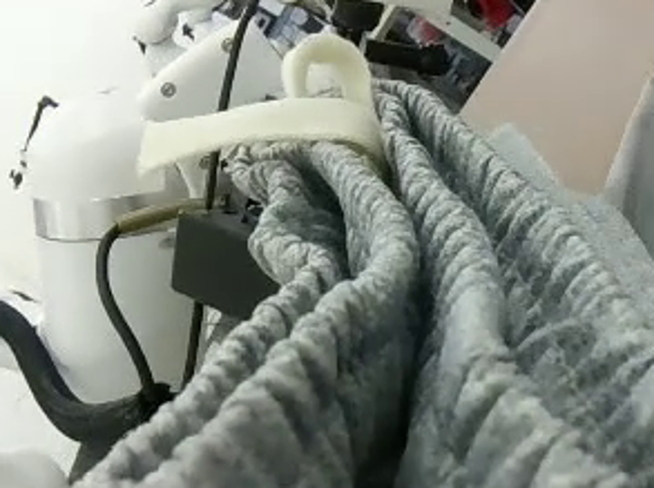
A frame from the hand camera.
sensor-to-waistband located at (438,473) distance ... 10 centimeters
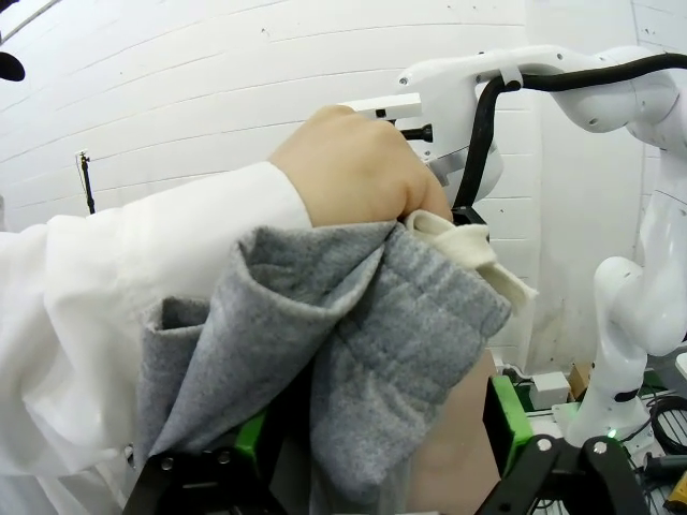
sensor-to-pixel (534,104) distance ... 146 centimeters
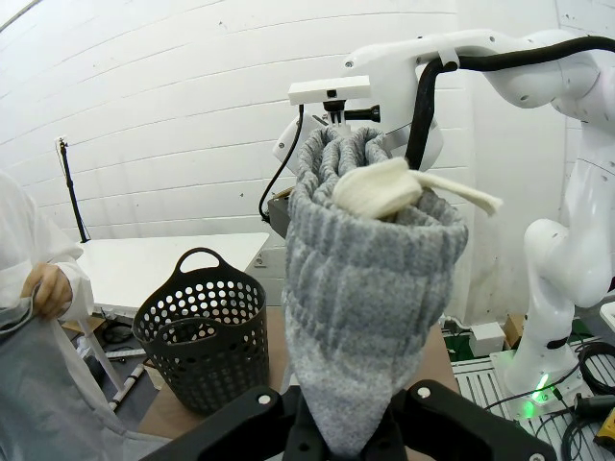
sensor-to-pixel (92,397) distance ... 51 centimeters
